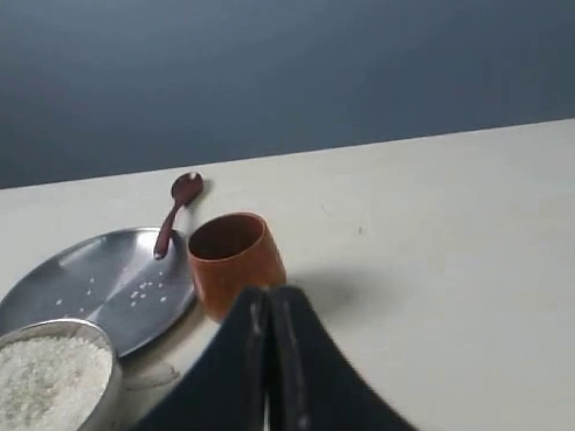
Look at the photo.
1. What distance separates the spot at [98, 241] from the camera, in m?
0.616
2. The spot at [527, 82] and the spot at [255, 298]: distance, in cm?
86.5
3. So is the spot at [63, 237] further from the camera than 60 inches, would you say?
no
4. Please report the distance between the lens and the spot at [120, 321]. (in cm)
52.1
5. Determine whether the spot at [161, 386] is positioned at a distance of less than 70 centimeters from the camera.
yes
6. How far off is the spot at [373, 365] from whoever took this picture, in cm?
42.1
